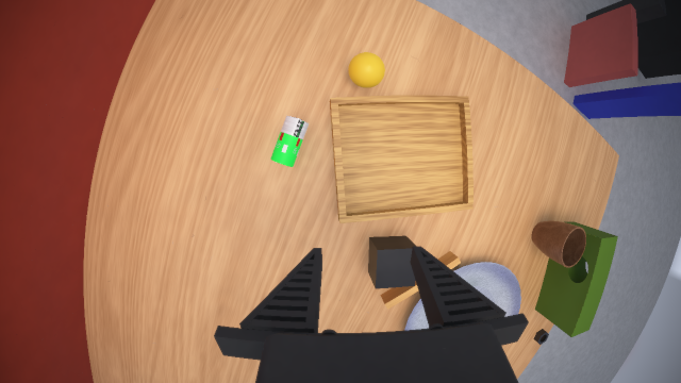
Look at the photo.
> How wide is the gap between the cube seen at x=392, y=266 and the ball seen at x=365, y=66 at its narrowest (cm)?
17 centimetres
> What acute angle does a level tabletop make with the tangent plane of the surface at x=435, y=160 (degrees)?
0 degrees
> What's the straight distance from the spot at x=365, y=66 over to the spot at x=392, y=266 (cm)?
21 centimetres
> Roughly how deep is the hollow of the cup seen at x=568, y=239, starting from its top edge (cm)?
7 centimetres
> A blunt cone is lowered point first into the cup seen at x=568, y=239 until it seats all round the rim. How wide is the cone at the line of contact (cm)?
5 centimetres
